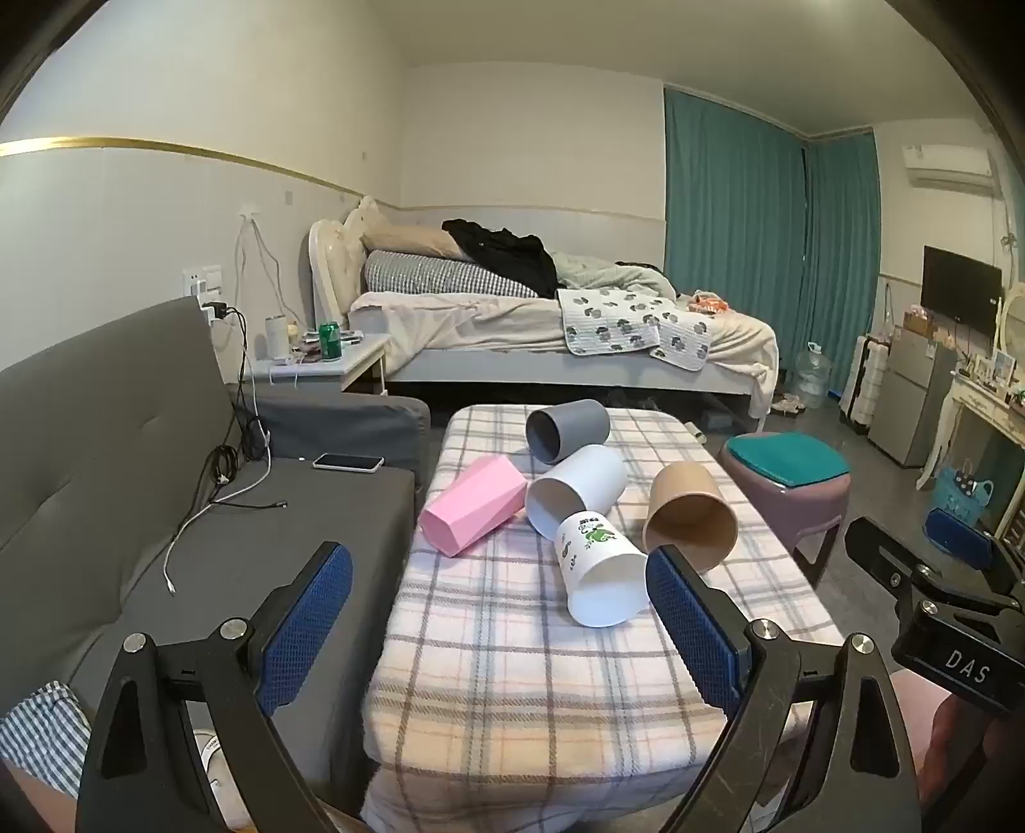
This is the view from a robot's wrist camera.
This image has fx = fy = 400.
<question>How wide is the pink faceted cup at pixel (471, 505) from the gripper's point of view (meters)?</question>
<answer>around 0.058 meters</answer>
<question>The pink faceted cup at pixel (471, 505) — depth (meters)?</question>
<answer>around 0.344 meters</answer>
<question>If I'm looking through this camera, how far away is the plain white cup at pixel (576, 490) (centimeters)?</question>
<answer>around 33.7 centimeters</answer>
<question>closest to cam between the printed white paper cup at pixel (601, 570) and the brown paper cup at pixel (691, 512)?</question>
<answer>the printed white paper cup</answer>
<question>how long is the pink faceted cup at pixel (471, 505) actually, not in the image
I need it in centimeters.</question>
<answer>around 10.8 centimeters</answer>
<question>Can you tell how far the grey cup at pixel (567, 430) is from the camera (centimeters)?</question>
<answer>around 48.3 centimeters</answer>
